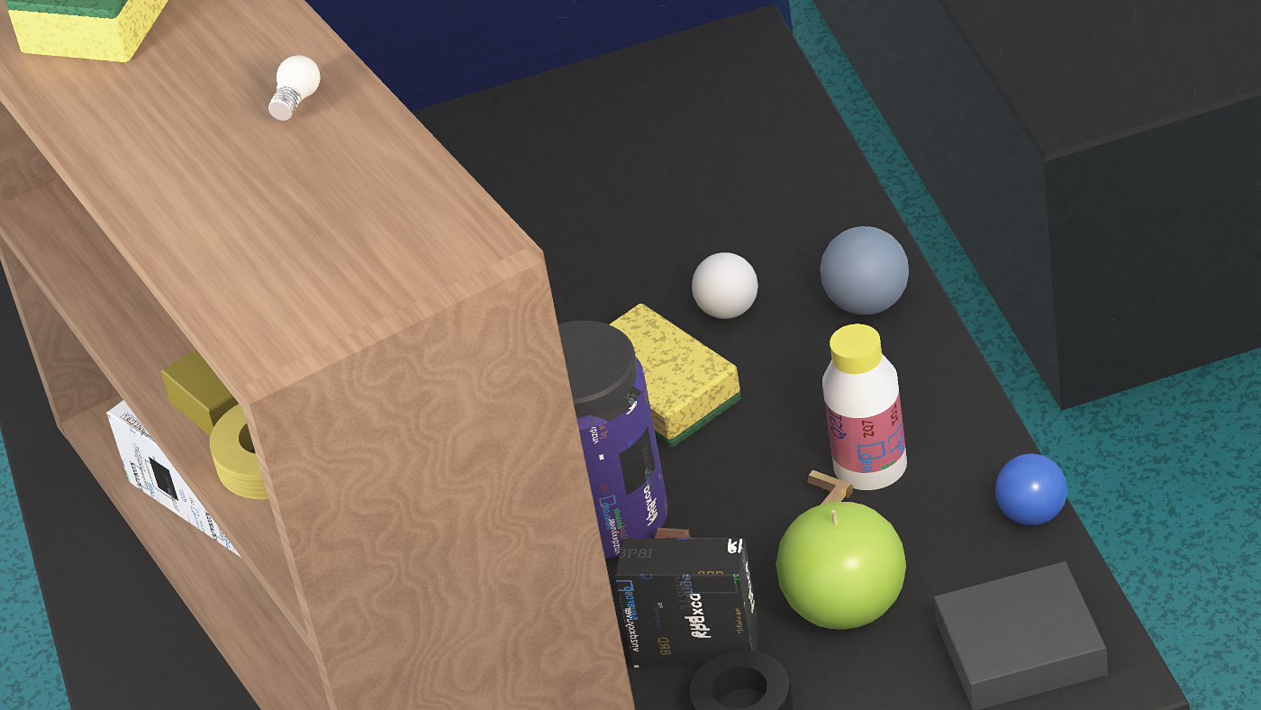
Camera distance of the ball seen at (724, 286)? roughly 2.23 metres
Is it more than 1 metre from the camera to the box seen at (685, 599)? yes
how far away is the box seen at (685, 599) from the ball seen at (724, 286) roughly 0.30 metres
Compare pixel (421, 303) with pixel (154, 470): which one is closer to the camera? pixel (421, 303)
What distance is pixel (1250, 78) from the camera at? roughly 3.03 metres
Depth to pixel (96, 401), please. roughly 2.26 metres
